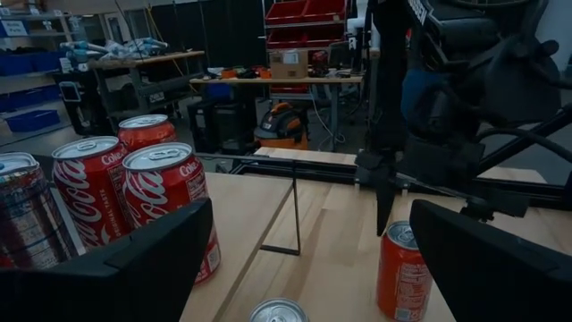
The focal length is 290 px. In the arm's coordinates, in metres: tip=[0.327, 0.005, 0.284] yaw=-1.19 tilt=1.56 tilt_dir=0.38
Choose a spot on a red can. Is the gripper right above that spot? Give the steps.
Red can: pixel (404, 276)
Going straight down, the gripper lands: below the picture
Gap right in the picture ≈ 0.123 m
Gap up in the picture ≈ 0.175 m
Picture right, in the arm's axes = (cos(yaw), sin(yaw)) = (cos(-1.19), sin(-1.19)) = (0.372, -0.928)
Picture up, in the arm's axes = (-sin(yaw), cos(yaw)) = (0.928, 0.372)
Move = gap right · picture right + gap up · picture up = 0.123 · (0.372, -0.928) + 0.175 · (0.928, 0.372) = (0.208, -0.049) m
New position = tip + move = (0.327, 0.005) + (0.208, -0.049) = (0.535, -0.044) m
Distance to move = √(0.208² + (-0.049)²) = 0.214 m
Lined up (within 0.02 m)? 0.214 ≥ 0.02, so no
